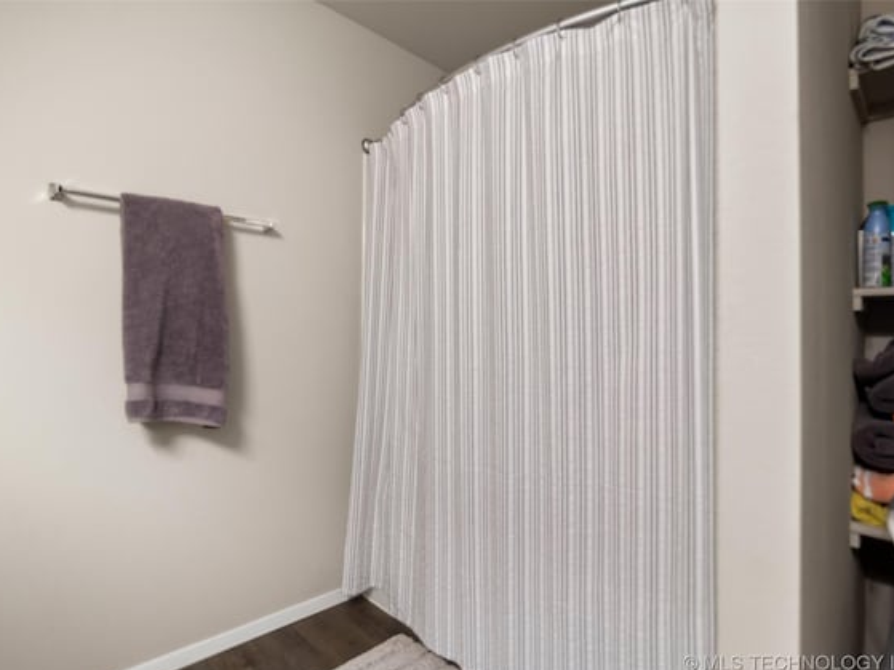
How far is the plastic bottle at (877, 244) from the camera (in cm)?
123.3
